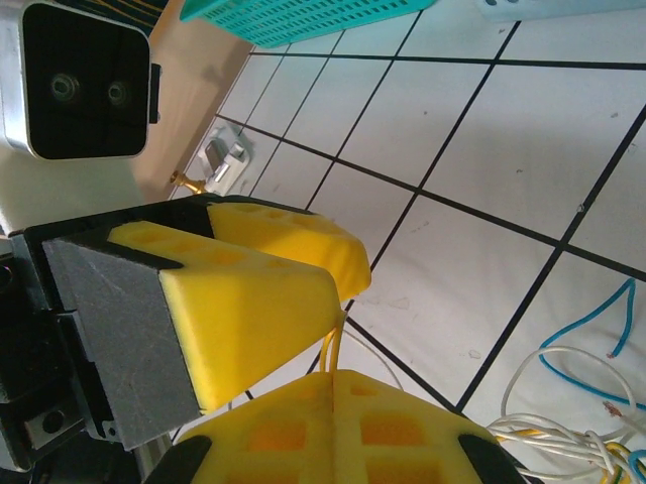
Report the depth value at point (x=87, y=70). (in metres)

Point (x=87, y=70) sits about 0.12 m away.

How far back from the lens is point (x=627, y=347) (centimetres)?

Depth: 17 cm.

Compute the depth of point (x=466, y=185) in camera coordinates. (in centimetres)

25 cm, roughly.

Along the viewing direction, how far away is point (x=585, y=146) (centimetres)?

The camera is 21 cm from point (x=585, y=146).

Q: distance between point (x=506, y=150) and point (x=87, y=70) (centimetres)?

About 22 cm, straight-line.

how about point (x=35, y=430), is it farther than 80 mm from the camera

yes

